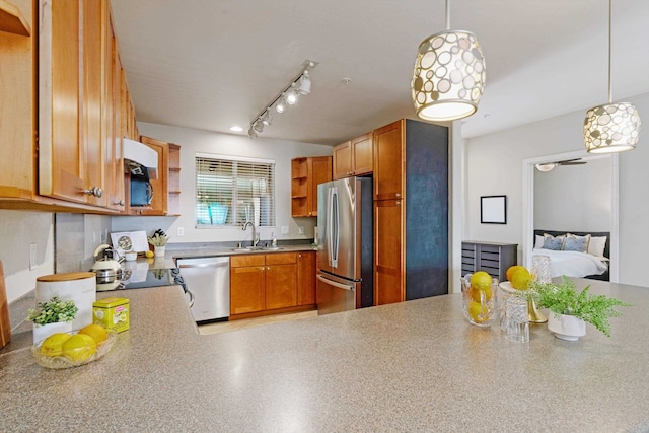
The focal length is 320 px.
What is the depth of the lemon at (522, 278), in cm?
138.4
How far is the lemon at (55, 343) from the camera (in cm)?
88.3
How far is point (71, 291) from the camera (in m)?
1.147
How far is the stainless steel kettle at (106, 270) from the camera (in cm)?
210.5
